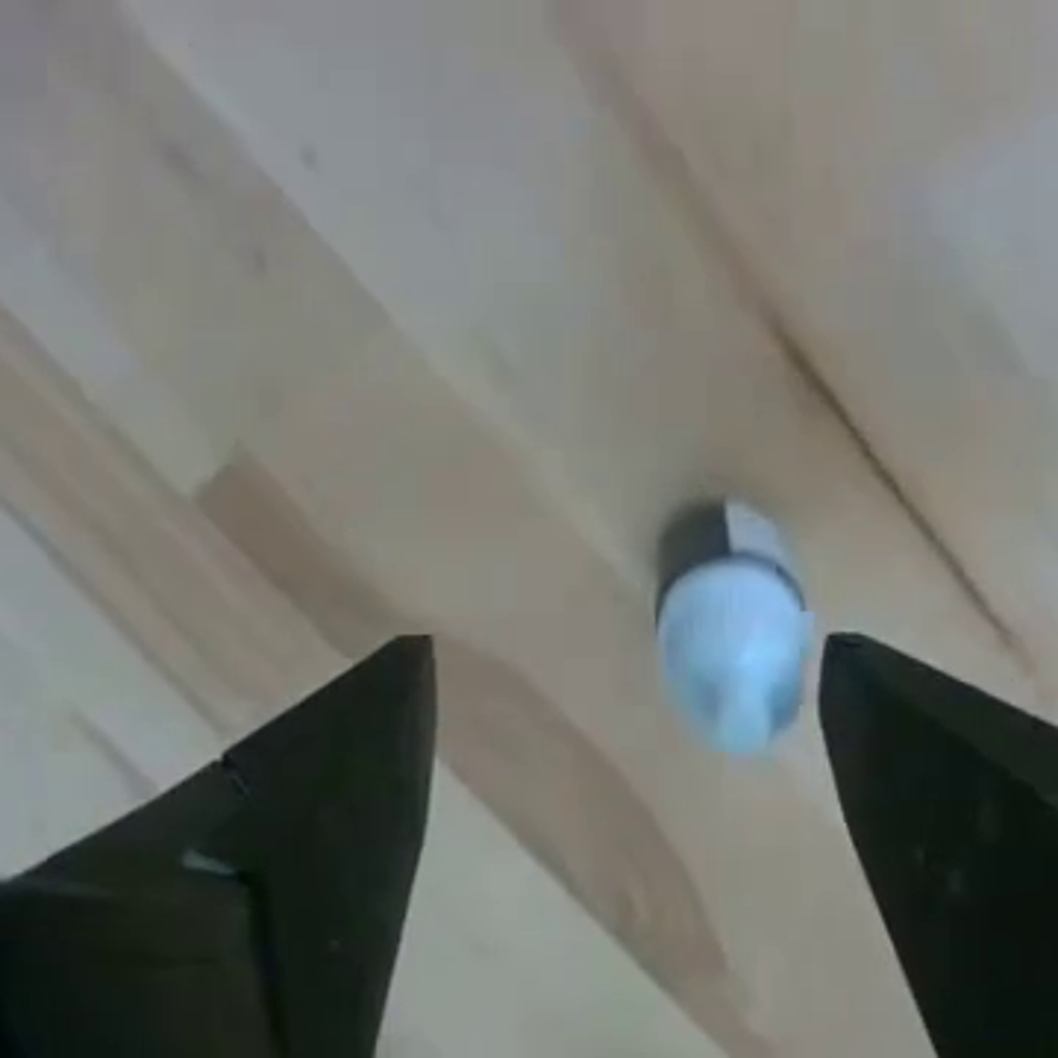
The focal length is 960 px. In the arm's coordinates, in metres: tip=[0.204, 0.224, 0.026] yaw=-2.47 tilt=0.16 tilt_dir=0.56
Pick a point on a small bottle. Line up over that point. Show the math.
Small bottle: at (730, 603)
Going straight down, the gripper lands at: (662, 625)
Gap right in the picture: about 0.009 m
Gap up in the picture: about 0.005 m
Picture right, in the arm's axes = (cos(yaw), sin(yaw)) = (cos(-2.47), sin(-2.47)) = (-0.783, -0.622)
Picture up, in the arm's axes = (-sin(yaw), cos(yaw)) = (0.622, -0.783)
Move = gap right * picture right + gap up * picture up = 0.009 * (-0.783, -0.622) + 0.005 * (0.622, -0.783) = (-0.004, -0.010) m
New position = tip + move = (0.204, 0.224) + (-0.004, -0.010) = (0.200, 0.214) m
Distance to move = sqrt((-0.004)^2 + (-0.010)^2) = 0.011 m
Lined up already (within 0.02 m)? 0.011 < 0.02, so yes
